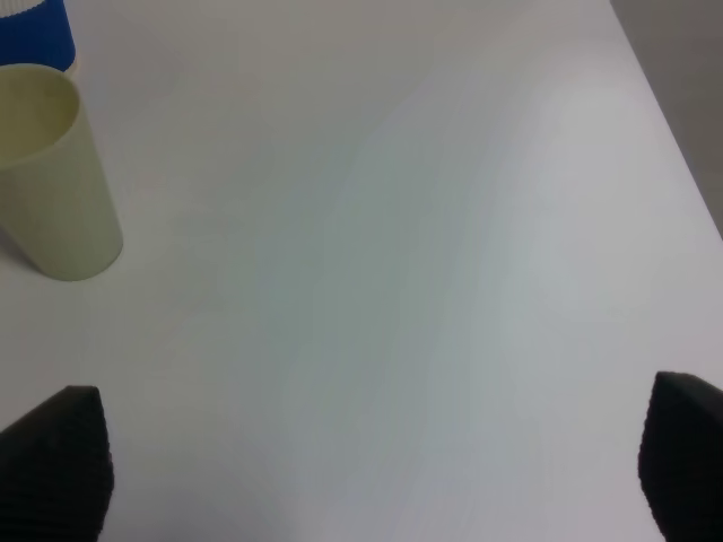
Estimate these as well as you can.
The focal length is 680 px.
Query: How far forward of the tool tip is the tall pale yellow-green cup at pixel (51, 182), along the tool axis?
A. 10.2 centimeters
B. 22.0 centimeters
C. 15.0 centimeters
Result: B
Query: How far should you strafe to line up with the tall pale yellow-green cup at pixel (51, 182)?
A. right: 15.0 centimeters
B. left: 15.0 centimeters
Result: B
